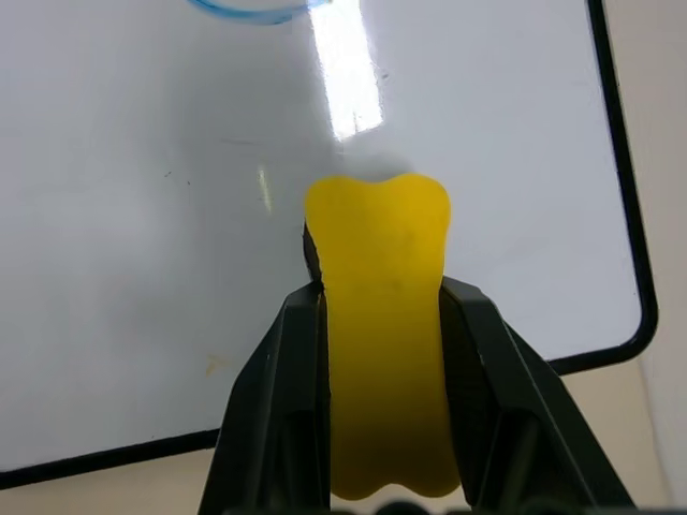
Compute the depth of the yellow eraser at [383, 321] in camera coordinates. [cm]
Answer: 8.4 cm.
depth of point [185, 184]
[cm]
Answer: 11.1 cm.
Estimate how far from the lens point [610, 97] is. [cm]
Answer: 11.3 cm.
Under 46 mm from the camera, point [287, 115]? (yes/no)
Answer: No.
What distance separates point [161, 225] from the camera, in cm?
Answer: 11.1 cm.
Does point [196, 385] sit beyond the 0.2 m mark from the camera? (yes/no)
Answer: No.
